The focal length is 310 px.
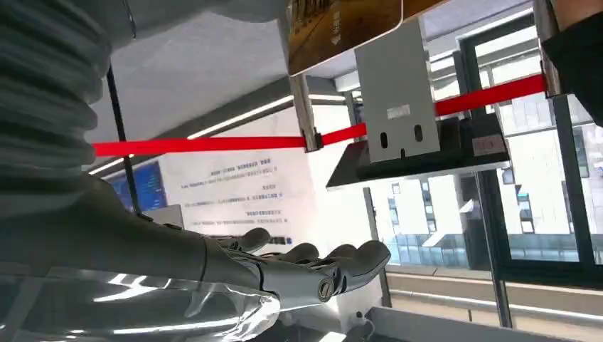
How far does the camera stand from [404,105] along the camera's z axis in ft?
2.939

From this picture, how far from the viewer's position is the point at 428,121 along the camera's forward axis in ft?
2.828

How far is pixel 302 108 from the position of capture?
1.332 meters
